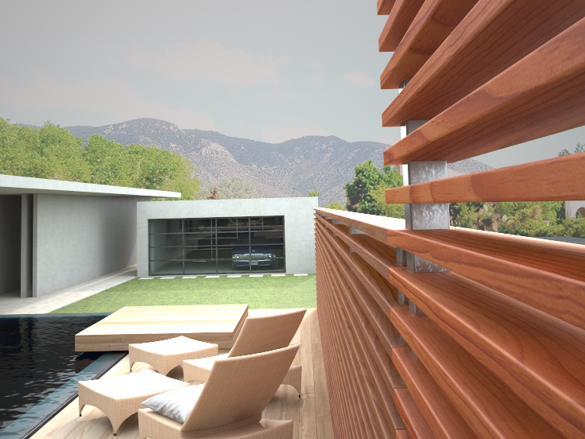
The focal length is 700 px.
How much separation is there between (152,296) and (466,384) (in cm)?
1984

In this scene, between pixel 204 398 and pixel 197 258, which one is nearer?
pixel 204 398

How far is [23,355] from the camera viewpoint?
9148 mm

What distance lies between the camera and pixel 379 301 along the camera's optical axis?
70.9 inches

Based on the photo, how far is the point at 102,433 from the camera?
5919mm

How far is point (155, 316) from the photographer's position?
10460 millimetres

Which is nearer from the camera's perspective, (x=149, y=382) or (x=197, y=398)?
(x=197, y=398)

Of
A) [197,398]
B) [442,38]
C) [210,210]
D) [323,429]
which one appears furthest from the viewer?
[210,210]

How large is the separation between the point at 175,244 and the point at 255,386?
2187 centimetres

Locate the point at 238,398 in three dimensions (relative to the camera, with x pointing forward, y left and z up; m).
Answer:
(5.01, 0.38, -1.22)

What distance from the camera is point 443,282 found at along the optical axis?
1.26 m

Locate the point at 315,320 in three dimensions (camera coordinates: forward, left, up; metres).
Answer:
(11.22, -0.36, -1.56)

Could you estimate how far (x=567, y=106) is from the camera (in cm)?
64

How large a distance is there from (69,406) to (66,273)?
17.1 metres

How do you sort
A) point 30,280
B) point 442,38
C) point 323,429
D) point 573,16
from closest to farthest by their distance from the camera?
point 573,16 < point 442,38 < point 323,429 < point 30,280

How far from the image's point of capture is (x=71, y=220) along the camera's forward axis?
23491 mm

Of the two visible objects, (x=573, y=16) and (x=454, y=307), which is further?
(x=454, y=307)

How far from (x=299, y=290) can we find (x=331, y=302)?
1531 cm

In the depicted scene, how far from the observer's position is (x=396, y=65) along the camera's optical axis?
130 cm

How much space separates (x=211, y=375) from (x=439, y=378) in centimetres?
383

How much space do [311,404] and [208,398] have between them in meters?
2.00

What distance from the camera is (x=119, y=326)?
9621 mm

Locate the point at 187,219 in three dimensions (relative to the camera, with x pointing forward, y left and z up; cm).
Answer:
(2646, 393, 2)
